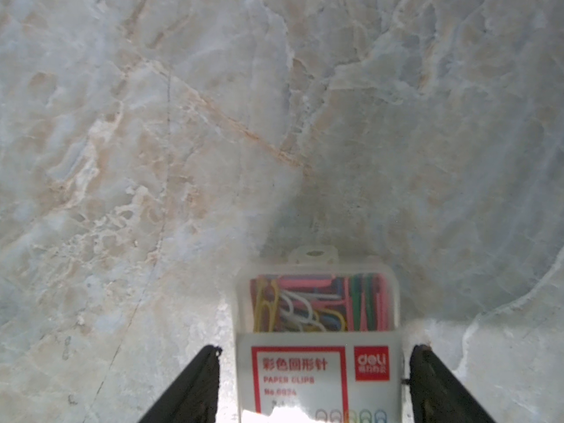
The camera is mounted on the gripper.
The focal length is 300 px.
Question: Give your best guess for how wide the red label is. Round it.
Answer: 1 centimetre

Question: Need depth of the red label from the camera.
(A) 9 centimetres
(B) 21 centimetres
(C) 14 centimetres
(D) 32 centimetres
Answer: A

